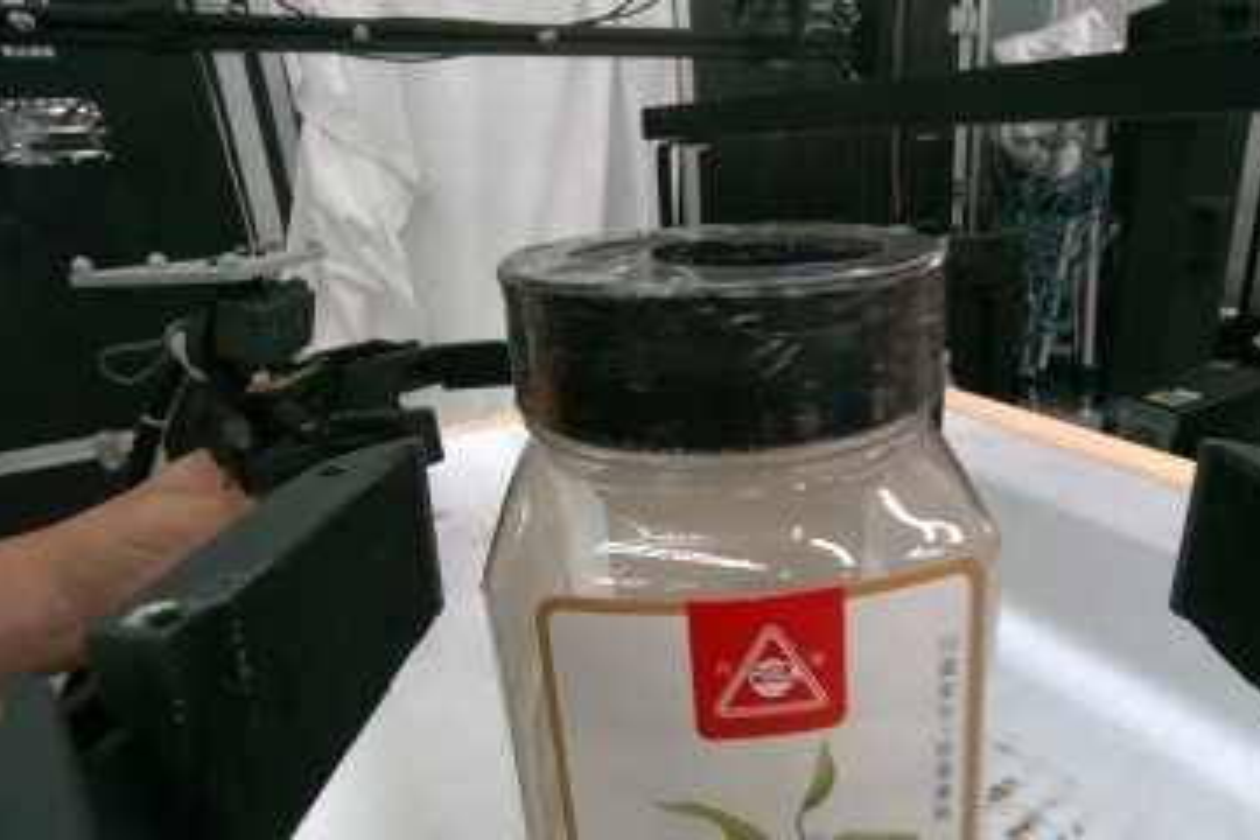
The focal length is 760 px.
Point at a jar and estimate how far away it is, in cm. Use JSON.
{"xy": [743, 558], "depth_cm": 9.2}
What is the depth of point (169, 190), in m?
1.46
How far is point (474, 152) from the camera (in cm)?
171.8
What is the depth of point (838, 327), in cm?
8.8
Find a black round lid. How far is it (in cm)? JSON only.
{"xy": [733, 337], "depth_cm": 8.6}
